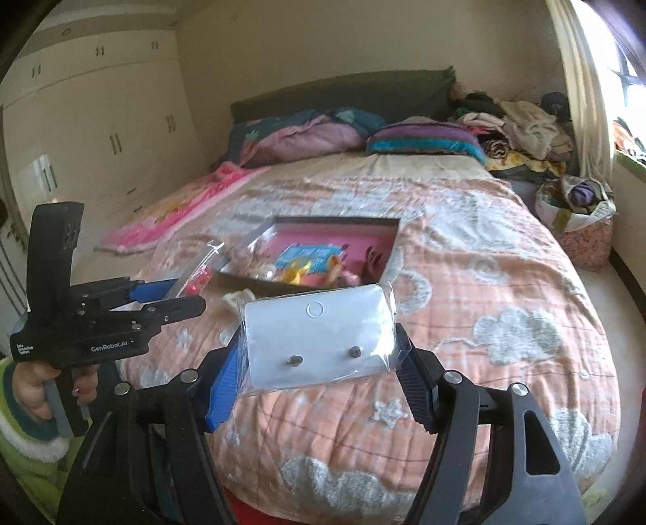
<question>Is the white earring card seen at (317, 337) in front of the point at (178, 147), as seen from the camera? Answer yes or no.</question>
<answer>yes</answer>
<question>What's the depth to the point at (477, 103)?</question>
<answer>1.22 metres</answer>
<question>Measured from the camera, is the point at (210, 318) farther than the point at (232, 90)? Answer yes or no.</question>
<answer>no</answer>
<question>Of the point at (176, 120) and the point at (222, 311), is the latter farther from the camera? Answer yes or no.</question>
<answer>no</answer>
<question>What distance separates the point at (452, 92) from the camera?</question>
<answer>1.42 metres</answer>
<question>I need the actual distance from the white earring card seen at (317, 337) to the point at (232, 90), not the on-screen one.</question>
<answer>2.97 metres</answer>
